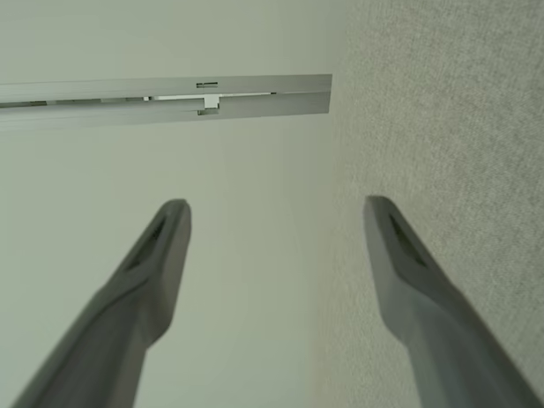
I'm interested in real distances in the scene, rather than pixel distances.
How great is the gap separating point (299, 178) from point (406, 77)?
61.2 cm

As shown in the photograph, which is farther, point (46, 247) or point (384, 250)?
point (46, 247)

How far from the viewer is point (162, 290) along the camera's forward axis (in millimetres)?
88

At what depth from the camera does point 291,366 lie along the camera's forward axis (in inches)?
45.98

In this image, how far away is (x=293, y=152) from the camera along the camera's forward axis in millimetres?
808

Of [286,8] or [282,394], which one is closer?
[286,8]

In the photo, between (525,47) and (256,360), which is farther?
(256,360)

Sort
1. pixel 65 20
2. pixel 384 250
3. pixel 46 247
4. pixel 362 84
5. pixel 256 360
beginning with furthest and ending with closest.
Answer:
pixel 256 360 → pixel 46 247 → pixel 65 20 → pixel 362 84 → pixel 384 250

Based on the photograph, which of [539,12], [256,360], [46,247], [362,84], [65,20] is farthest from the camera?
[256,360]

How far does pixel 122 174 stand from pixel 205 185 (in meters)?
0.154

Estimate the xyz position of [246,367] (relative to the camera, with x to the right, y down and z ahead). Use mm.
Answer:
(-65, 420, 1147)

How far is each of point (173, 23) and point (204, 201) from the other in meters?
0.335

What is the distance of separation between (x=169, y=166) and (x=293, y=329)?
0.535 meters

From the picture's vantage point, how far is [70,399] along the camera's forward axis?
2.47 inches

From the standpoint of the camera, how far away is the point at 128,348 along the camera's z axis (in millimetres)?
75

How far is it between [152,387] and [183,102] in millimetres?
772

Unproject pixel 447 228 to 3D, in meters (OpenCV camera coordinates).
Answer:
(0.082, 0.011, 0.206)

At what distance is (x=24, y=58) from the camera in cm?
64.5

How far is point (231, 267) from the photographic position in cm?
95.3

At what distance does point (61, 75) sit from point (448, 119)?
0.647 m

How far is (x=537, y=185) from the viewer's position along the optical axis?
0.152m

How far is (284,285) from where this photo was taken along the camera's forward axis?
1.006 m

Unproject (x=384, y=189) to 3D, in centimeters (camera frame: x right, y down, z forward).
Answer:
(6.9, -1.0, 27.0)
